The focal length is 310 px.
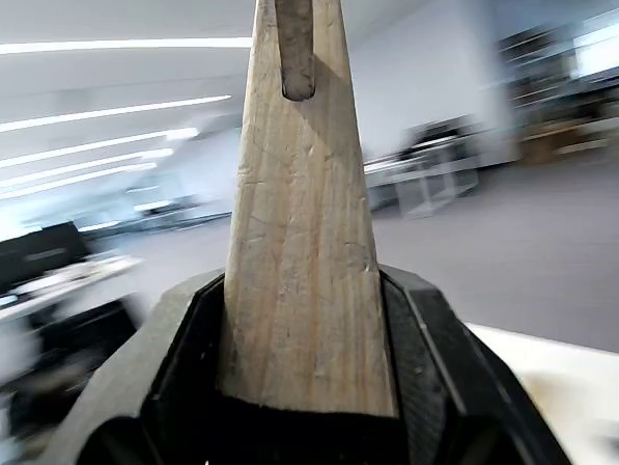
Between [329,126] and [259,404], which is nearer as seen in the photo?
[259,404]

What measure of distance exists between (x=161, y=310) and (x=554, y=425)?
1.476 feet

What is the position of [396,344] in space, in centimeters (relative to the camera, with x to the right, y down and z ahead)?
(1.9, 2.5, 6.9)

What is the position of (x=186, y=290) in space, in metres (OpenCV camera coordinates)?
(-0.029, 0.014, 0.073)

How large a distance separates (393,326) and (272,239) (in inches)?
1.45

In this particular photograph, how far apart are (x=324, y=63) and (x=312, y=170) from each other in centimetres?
4.0

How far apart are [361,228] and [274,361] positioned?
1.54 inches

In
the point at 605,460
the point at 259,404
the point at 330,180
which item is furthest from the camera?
the point at 605,460

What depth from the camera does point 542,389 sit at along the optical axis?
38.3 cm

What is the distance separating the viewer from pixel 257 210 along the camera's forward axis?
0.283ft

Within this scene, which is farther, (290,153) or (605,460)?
(605,460)

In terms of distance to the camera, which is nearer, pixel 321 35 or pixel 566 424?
pixel 321 35

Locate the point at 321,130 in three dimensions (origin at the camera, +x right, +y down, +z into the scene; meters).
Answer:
(0.004, -0.030, 0.095)

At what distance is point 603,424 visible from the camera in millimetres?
319

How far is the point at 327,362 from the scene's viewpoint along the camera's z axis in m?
0.069

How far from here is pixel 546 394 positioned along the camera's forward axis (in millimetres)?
375

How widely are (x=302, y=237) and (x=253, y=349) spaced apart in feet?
0.098

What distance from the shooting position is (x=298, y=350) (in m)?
0.070

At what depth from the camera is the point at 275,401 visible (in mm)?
66

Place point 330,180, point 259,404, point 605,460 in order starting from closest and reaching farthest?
point 259,404 < point 330,180 < point 605,460

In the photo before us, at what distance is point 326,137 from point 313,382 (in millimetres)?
66

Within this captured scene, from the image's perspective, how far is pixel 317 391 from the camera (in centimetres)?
6.7

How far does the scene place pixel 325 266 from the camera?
7.8 cm
